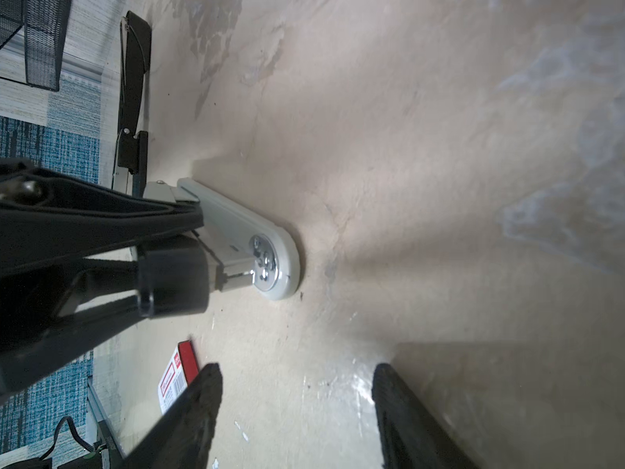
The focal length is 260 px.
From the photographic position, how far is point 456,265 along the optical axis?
0.087 meters

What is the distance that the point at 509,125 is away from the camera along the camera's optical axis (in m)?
0.079

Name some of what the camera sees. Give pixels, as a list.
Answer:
- stapler (238, 223)

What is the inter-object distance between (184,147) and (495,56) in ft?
0.784

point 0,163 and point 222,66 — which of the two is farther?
point 222,66

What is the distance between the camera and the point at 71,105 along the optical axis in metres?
0.636

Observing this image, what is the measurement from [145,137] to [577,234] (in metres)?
0.398

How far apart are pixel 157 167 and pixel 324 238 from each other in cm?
26.6

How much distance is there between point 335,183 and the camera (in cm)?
12.0

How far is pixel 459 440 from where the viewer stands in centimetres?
8.6

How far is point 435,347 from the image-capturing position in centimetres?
9.1

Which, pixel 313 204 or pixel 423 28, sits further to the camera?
pixel 313 204

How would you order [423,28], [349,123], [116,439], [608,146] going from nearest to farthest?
[608,146]
[423,28]
[349,123]
[116,439]

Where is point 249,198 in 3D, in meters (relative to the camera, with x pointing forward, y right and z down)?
(0.166, -0.040, -0.022)

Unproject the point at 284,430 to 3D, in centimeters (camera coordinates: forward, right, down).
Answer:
(13.9, -1.5, 9.7)

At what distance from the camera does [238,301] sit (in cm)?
17.2

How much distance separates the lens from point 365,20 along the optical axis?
0.366 feet

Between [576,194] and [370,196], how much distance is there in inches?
2.26
